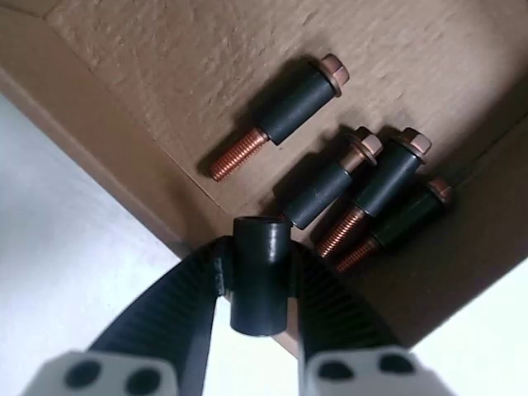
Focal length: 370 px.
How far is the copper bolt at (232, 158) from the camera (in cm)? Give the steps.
Physical span ≈ 3.0 cm
Edge pixels: (212, 176), (263, 132)
Apparent span = √((263 - 212)² + (176 - 132)²) = 67 px
Distance = focal length · physical span / apparent span = 370 · 3.0 / 67 = 16.6 cm
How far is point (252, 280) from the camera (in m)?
0.126
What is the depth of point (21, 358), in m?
0.190
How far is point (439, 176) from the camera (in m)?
0.183
